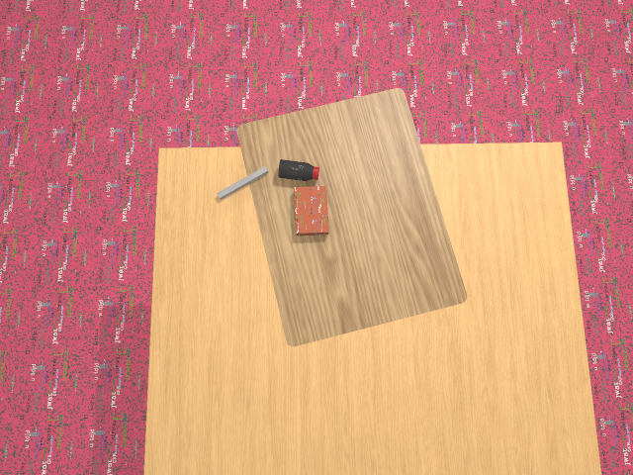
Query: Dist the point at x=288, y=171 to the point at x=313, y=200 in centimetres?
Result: 9
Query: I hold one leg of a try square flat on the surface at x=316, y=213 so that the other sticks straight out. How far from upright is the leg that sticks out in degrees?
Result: 0
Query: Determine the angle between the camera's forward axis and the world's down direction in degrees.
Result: 11
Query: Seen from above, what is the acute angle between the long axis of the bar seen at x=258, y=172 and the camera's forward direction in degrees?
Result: 57
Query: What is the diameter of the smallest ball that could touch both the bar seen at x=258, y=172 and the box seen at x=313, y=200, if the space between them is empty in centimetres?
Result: 8
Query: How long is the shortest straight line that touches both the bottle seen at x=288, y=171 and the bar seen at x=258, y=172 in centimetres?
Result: 3
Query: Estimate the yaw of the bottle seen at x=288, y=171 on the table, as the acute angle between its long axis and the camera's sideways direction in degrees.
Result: 8
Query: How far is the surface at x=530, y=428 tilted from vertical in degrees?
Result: 90
